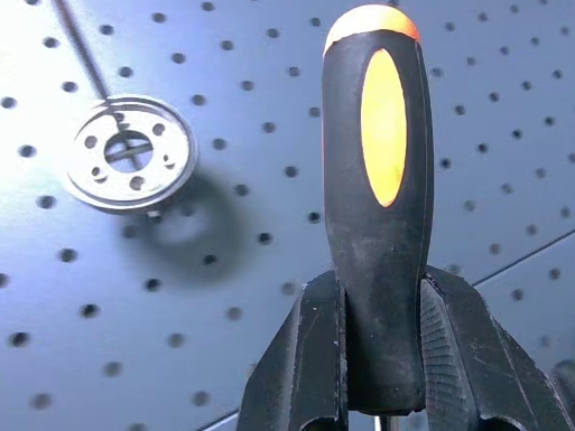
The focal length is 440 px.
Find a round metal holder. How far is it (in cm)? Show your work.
Position in the image: (129, 153)
Endpoints: (70, 153), (196, 153)
Size in the image = 196 - 70 = 126 px
True size ≈ 4.7 cm
Depth = focal length · true size / size in the image = 440 · 4.7 / 126 = 16.4 cm
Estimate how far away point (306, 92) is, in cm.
22.4
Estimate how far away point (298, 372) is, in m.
0.066
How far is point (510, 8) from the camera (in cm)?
27.0
